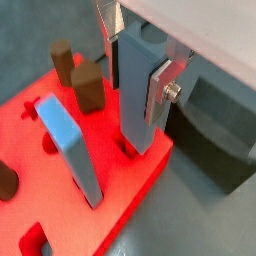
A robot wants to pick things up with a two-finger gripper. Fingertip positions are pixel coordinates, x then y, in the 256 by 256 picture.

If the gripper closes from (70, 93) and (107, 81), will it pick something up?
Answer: Yes

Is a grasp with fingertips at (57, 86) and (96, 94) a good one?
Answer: No

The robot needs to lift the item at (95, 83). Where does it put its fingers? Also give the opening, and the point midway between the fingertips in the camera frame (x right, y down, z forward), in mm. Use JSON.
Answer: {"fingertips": [[68, 99], [110, 85]], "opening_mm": 63, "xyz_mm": [-52, -41, 233]}

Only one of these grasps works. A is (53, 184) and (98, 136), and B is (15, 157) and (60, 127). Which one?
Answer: A

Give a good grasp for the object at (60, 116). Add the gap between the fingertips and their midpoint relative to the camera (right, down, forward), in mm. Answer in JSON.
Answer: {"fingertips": [[50, 168], [89, 130]], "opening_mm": 38, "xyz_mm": [-46, 12, 131]}

